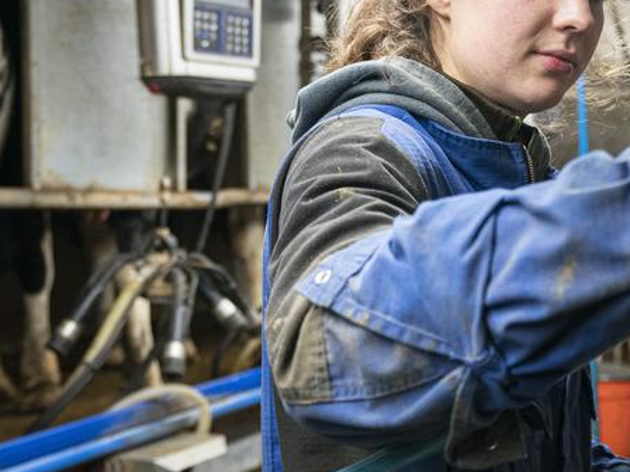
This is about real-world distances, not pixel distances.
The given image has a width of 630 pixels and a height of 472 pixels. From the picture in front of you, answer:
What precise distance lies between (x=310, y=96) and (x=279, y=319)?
386 millimetres

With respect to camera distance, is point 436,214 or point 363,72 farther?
point 363,72

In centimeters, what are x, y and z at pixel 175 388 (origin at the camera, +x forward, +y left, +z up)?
(364, 41, -46)

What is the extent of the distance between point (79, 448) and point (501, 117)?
208 cm

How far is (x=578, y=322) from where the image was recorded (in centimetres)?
80

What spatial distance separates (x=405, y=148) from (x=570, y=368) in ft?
1.26

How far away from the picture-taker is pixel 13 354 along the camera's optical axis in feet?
19.6

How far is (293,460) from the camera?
1.27 metres

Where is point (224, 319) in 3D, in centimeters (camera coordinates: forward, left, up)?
(394, 29, -28)

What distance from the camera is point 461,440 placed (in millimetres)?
863

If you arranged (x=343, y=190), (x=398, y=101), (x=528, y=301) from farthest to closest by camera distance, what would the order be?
(x=398, y=101) → (x=343, y=190) → (x=528, y=301)

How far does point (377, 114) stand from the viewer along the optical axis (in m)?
1.18

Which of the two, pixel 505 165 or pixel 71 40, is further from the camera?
pixel 71 40

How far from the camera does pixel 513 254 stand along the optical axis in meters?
0.80

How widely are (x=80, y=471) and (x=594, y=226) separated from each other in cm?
272

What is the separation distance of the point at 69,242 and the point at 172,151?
2.02m

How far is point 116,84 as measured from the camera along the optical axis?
4.71 m

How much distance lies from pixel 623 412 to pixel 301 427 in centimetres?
335

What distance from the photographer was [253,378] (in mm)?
4130

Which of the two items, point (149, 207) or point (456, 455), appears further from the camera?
point (149, 207)

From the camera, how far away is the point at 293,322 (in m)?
0.92

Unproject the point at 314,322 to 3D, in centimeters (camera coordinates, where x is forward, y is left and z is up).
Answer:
(89, 0, -7)

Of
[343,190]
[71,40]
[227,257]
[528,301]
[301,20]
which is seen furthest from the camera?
[227,257]
